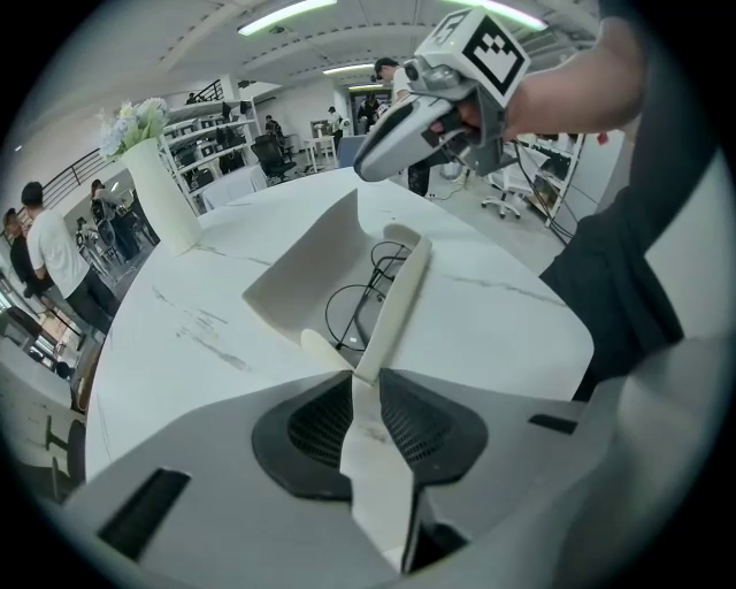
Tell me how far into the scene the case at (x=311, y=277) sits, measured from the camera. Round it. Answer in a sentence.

It's about 15 cm away.

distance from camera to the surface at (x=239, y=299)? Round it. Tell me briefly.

Roughly 17 cm.

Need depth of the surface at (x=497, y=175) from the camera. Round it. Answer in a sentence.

That's 161 cm.

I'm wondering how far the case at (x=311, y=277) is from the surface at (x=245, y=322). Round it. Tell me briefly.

About 8 cm, straight-line.

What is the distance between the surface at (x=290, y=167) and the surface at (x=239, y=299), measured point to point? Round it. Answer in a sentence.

That's roughly 356 cm.

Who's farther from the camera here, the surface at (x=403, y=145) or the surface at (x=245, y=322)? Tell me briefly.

Farther: the surface at (x=245, y=322)

